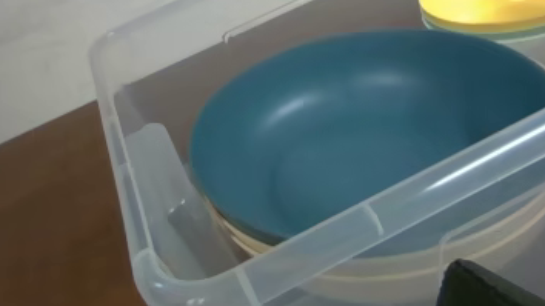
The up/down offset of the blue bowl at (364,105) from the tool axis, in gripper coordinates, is 81 mm down.
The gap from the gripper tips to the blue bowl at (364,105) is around 290 mm.
